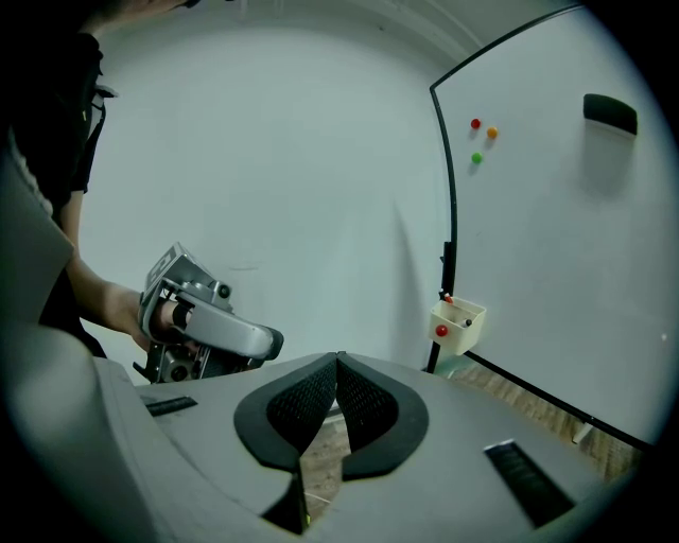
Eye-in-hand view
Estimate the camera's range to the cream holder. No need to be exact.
29 centimetres
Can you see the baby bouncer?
no
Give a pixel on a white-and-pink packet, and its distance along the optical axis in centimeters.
I'd need a view that shows the white-and-pink packet, and this one doesn't.
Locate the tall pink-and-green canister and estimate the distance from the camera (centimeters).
I don't see the tall pink-and-green canister anywhere in the frame.
